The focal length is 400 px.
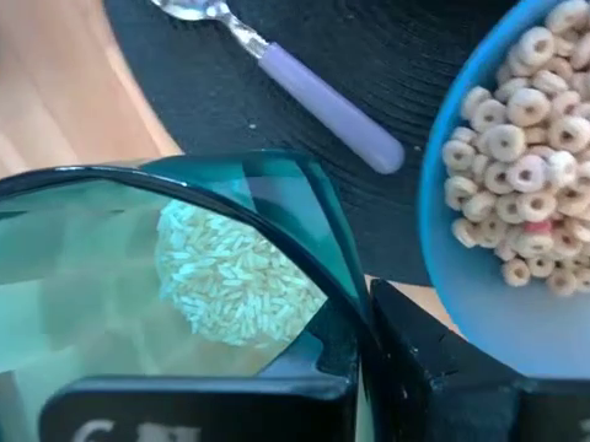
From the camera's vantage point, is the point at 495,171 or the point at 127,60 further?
the point at 127,60

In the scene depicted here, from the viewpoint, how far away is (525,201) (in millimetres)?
149

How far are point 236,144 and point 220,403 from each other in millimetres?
186

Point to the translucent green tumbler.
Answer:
[112, 283]

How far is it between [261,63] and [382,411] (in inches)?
6.34

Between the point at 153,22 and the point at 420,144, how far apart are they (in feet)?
0.47

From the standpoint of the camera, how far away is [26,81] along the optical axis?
0.23 m

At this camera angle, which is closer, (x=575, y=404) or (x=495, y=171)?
(x=575, y=404)

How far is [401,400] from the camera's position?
0.07 metres

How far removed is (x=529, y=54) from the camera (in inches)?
5.70

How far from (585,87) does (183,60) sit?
0.587 ft

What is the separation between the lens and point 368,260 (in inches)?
8.51

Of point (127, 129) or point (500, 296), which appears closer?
point (500, 296)

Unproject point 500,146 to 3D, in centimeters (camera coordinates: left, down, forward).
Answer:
(-7.9, -2.9, 14.7)

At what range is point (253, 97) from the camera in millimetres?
202

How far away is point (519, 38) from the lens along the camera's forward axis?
0.15m

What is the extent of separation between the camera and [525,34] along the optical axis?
14.5cm

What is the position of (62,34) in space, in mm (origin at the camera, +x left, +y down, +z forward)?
(120, -96, 214)
